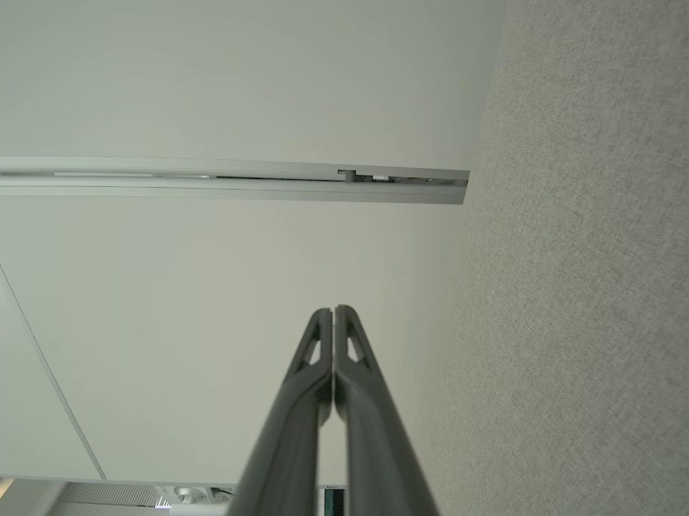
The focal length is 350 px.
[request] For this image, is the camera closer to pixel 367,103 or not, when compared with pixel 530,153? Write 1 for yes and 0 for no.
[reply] 0
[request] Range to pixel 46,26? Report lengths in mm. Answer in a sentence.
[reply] In camera coordinates, pixel 46,26 has a depth of 568 millimeters.
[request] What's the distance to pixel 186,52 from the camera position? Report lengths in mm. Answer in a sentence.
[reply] The range from the camera to pixel 186,52 is 592 millimeters.
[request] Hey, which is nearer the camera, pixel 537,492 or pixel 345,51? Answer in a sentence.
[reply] Of pixel 537,492 and pixel 345,51, the one in front from the camera's view is pixel 537,492.
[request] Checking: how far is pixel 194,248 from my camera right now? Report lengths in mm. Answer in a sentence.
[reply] The camera is separated from pixel 194,248 by 735 millimeters.
